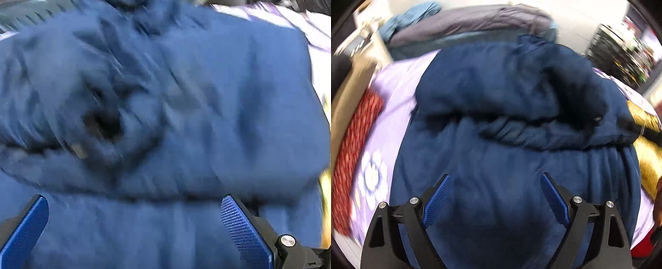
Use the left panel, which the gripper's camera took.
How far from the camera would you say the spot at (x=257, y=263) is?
7.3 centimeters
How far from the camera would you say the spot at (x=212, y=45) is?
21.8 centimeters
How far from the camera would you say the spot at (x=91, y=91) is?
21.1 centimeters
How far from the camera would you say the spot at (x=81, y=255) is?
17.6 centimeters
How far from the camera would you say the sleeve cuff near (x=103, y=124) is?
20.4 centimeters
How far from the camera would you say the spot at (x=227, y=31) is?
22.2 centimeters
